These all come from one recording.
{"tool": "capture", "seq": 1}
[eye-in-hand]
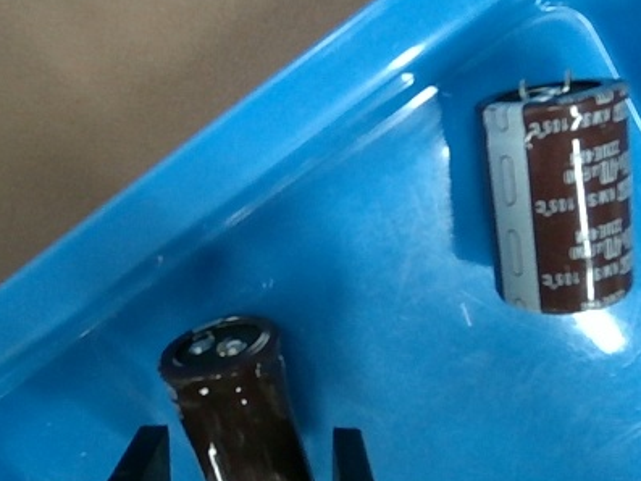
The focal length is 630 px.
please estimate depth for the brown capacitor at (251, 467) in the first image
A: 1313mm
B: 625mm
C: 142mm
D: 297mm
C
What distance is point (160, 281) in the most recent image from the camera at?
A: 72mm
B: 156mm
B
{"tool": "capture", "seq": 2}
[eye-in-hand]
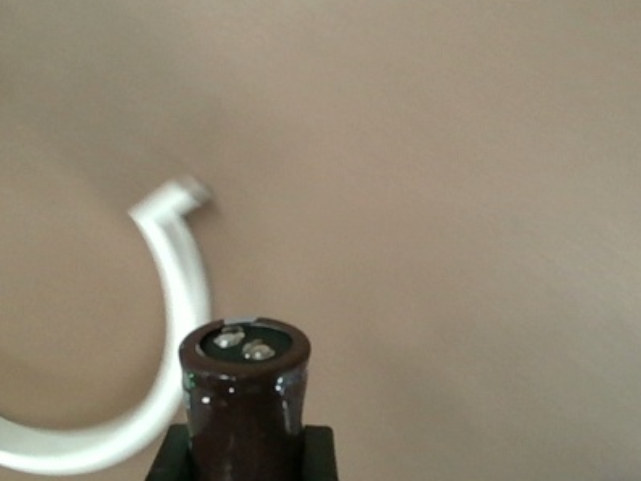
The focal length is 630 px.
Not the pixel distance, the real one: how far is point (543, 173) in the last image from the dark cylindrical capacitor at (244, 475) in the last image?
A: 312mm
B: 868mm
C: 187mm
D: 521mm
C
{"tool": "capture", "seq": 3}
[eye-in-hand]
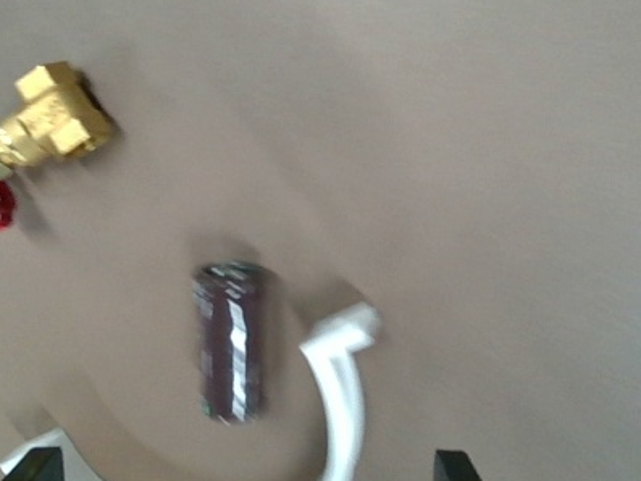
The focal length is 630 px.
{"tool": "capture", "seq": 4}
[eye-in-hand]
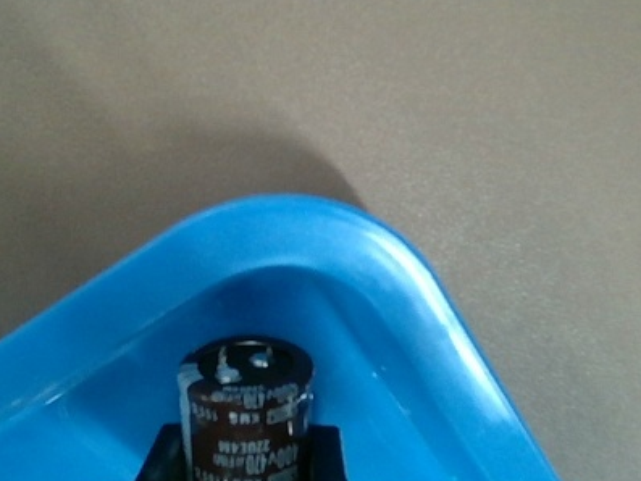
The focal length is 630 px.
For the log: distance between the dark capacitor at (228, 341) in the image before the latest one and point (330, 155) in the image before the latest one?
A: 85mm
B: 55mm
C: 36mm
A
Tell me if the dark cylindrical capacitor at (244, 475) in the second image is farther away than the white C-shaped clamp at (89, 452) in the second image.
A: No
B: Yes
A
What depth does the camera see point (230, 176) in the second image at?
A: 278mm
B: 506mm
A
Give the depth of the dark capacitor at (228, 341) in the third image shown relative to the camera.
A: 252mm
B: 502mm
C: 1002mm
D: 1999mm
A
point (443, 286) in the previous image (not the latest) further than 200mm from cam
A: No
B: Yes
B
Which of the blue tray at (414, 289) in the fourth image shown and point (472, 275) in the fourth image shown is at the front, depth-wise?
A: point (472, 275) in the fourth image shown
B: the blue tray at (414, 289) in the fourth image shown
B
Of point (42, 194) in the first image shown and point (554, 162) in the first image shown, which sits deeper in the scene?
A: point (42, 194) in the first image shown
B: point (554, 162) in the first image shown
A
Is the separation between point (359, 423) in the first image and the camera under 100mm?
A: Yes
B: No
B
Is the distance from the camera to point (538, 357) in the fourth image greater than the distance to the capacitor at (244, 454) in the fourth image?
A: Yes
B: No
A
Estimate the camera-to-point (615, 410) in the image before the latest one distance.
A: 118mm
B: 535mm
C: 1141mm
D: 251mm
D
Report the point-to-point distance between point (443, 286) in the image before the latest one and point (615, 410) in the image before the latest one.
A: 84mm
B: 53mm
A
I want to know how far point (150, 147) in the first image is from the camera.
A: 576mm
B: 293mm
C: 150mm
C
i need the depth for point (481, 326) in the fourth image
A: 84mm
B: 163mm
B
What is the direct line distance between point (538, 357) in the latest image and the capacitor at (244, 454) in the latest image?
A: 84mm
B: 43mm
A
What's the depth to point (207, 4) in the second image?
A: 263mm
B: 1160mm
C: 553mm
A
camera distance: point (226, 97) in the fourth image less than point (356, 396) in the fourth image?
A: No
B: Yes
B
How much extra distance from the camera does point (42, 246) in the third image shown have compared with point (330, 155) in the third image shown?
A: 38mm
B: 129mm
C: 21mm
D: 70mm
A
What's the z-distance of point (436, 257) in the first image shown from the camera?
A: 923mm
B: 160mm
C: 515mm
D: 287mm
B
